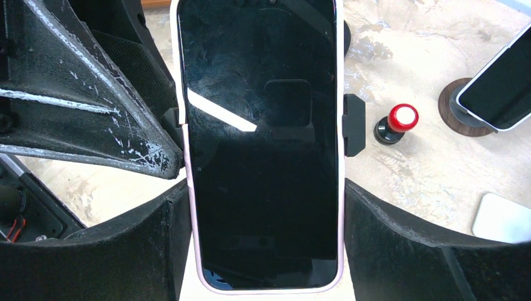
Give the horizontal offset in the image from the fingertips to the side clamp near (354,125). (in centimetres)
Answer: I need to move sideways to line up with the side clamp near (354,125), and the move is 3.9 centimetres to the right.
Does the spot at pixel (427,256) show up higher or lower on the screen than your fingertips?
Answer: The spot at pixel (427,256) is lower in the image.
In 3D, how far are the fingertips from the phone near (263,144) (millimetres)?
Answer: The phone near (263,144) lies roughly 31 millimetres from the fingertips.
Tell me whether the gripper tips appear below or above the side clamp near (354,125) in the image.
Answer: The gripper tips appear below the side clamp near (354,125) in the image.
